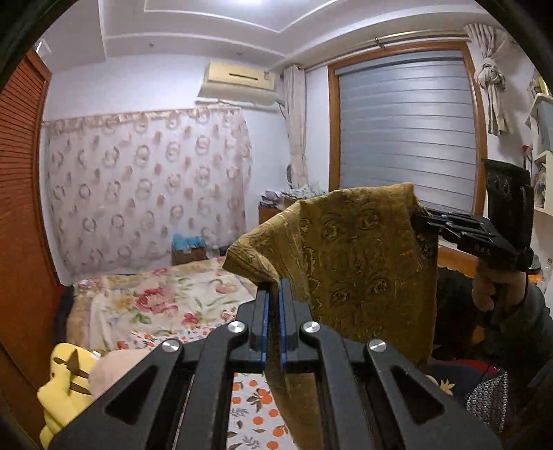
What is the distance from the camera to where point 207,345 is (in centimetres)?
7.1

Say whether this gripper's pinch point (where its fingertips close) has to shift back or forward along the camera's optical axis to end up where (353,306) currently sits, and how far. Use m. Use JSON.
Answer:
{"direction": "forward", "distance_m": 0.074}

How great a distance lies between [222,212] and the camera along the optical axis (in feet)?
7.338

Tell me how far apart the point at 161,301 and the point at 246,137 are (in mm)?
1856

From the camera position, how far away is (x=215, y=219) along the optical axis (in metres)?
2.219

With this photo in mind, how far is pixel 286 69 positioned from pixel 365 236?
260.7cm

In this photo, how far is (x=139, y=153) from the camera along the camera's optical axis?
1.605 meters

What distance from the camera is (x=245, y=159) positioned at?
2246 millimetres

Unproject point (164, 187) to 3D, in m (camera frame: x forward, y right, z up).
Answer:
(1.847, -1.070, 0.416)

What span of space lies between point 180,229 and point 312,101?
78.44 inches

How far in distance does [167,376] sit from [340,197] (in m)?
0.206

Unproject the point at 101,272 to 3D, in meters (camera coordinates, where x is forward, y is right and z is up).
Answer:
(1.592, -1.746, -0.428)

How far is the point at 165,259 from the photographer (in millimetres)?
2000

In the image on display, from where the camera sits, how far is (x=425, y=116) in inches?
47.47

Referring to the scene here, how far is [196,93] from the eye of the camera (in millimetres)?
1736

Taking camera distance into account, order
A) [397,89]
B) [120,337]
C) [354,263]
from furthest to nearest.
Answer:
[397,89]
[120,337]
[354,263]

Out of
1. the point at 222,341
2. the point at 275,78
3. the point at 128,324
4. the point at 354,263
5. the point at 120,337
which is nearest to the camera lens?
the point at 222,341

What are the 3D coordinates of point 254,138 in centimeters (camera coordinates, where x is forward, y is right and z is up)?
(225.5, -23.2, 104.3)

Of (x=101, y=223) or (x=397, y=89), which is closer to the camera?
(x=397, y=89)

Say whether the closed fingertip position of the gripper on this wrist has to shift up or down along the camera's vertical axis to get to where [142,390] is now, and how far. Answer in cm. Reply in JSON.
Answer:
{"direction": "down", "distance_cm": 2.3}

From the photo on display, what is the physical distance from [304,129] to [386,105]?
967 mm

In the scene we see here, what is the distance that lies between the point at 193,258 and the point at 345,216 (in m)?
1.900

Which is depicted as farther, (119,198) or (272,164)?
(272,164)

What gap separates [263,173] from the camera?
244.6 cm

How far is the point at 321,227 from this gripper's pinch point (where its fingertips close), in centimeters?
9.1

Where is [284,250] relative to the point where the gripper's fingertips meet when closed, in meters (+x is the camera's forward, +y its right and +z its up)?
(0.034, 0.008, 0.019)

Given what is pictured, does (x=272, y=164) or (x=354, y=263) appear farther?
(x=272, y=164)
